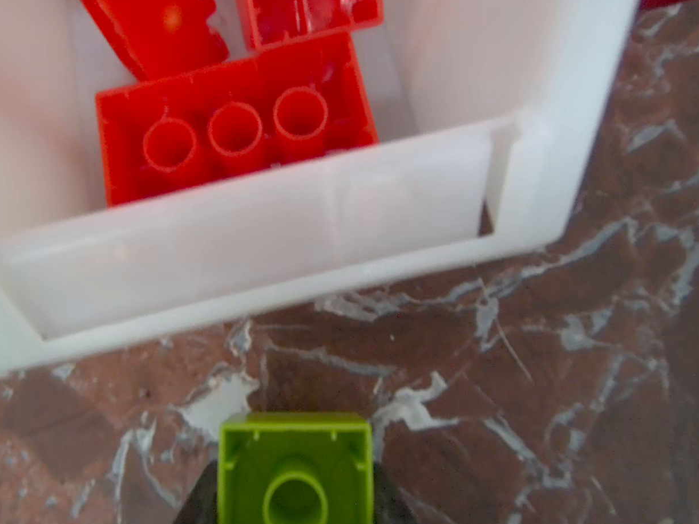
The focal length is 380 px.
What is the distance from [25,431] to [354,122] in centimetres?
11.8

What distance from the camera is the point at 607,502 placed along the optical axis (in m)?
0.107

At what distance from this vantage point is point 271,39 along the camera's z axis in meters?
0.091

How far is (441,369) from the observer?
109mm

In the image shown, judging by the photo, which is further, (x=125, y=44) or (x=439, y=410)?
(x=439, y=410)

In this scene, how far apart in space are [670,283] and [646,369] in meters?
0.023

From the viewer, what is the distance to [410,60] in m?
0.107

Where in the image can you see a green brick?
(293, 450)

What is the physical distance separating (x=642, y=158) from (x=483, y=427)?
3.36 inches

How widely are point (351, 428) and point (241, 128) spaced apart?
6.9 centimetres

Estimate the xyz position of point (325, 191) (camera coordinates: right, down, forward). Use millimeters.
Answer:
(-5, -12, 69)

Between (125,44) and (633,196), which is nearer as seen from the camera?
(125,44)

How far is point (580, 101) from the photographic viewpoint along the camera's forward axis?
66 mm

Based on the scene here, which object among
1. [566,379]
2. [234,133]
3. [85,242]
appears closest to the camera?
[85,242]

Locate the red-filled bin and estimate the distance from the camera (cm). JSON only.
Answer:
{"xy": [260, 247], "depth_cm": 7.1}

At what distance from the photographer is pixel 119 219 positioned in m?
0.062

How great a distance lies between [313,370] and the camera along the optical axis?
10.6 cm

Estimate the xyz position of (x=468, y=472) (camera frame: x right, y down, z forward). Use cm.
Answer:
(2.9, 5.1, 10.5)

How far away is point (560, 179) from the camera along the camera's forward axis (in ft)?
0.250
